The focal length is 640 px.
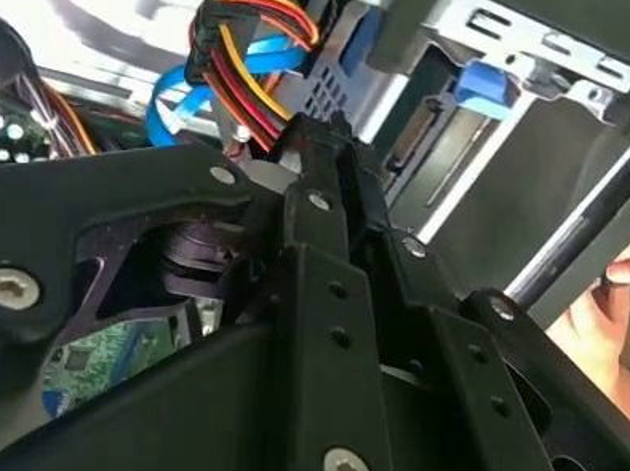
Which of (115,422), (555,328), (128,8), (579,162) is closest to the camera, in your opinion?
(115,422)

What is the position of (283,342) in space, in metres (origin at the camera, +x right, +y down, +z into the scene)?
(-0.004, 0.013, 0.080)

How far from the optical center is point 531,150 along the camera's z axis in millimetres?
256

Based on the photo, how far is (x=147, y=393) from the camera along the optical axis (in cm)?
7.0

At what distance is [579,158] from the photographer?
0.227 meters

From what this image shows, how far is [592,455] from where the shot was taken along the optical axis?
0.098 m

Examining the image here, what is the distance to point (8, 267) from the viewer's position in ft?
0.229

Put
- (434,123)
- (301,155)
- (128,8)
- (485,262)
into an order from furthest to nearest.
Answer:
(128,8)
(485,262)
(434,123)
(301,155)

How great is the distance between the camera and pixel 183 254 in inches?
4.28

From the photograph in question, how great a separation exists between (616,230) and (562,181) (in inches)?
1.01

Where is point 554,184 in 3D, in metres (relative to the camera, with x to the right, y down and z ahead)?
(0.087, -0.019, 0.236)

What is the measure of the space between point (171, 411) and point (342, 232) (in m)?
0.053

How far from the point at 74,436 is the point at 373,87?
0.156m

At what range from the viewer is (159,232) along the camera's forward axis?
10.7cm

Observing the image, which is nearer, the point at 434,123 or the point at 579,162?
the point at 434,123

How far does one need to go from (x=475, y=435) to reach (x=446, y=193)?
5.57 inches

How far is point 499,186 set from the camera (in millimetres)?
270

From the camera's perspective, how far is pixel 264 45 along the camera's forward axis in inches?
8.62

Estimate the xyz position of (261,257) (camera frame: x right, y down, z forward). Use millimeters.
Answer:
(-10, 4, 115)

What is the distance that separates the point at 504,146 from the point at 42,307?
0.239 meters

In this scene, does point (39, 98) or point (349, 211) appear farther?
point (39, 98)
